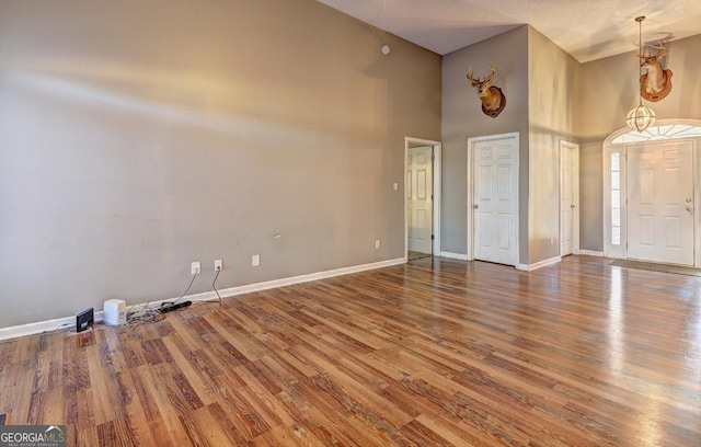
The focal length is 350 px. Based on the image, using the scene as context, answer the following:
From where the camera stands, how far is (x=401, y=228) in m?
5.86

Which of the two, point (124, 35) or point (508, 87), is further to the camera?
point (508, 87)

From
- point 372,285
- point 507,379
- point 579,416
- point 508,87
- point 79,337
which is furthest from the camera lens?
point 508,87

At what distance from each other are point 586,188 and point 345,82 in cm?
496

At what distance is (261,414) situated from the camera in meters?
1.87

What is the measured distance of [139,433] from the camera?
172 centimetres

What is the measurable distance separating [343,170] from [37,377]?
3.79 metres

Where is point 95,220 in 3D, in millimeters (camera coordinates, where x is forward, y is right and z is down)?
(3240, -2342, -25)

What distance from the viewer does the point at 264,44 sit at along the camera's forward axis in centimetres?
418

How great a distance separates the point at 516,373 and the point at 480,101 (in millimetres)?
4741

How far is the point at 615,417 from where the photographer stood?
71.4 inches

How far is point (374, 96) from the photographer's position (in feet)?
17.5

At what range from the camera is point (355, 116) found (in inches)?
202

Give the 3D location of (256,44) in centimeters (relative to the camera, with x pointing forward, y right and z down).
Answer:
(412, -110, -210)

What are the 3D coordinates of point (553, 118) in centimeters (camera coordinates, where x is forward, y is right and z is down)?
(580, 334, -172)

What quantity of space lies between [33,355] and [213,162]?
2.24m

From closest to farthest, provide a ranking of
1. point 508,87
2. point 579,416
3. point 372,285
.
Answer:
point 579,416 < point 372,285 < point 508,87

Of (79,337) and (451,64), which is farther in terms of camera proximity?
(451,64)

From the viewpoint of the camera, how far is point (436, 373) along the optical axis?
228 centimetres

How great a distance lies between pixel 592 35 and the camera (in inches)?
212

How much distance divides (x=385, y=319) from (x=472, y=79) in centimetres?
416

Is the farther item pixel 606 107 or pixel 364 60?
pixel 606 107

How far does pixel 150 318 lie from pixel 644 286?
18.5 feet
